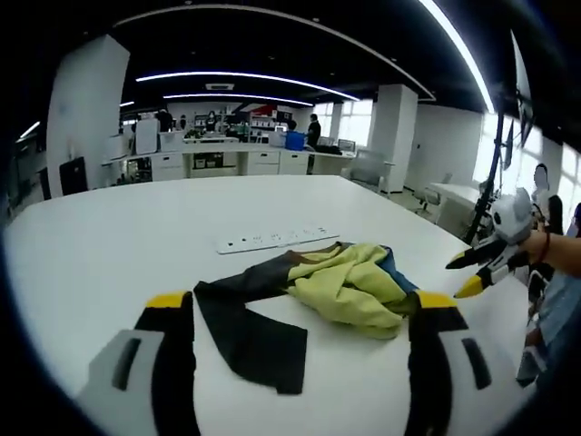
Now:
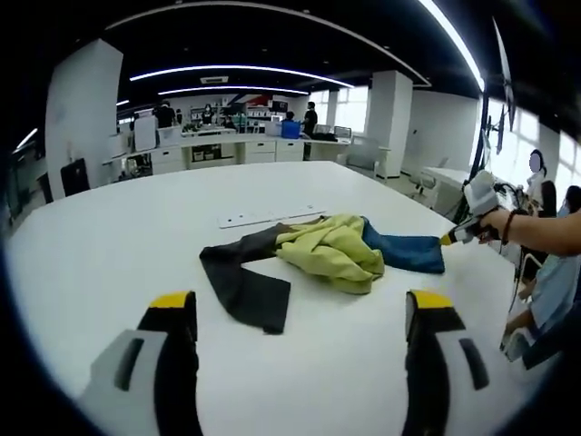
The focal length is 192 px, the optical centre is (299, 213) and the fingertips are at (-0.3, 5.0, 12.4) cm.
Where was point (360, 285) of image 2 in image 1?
[388, 330]
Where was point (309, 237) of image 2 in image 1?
[328, 273]
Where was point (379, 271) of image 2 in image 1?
[406, 310]
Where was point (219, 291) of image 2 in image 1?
[219, 340]
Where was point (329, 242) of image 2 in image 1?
[353, 282]
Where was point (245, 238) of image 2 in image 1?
[250, 270]
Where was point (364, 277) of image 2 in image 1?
[394, 323]
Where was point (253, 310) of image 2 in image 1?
[263, 366]
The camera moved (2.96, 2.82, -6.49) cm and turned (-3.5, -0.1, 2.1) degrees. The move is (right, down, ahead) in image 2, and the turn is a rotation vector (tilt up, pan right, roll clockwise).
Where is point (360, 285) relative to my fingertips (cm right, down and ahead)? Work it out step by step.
Match in image 1: (388, 330)
Lens distortion: too large to triangulate
Estimated depth ~ 28.1 cm
Right of the camera ~ 9.8 cm
Down from the camera ~ 11.6 cm
From the fingertips = (right, down, depth) - fingertips = (9.8, 11.6, 28.1) - (-0.3, 5.0, 12.4) = (10.1, 6.6, 15.7) cm
If I closed now, would that point be between the fingertips? no
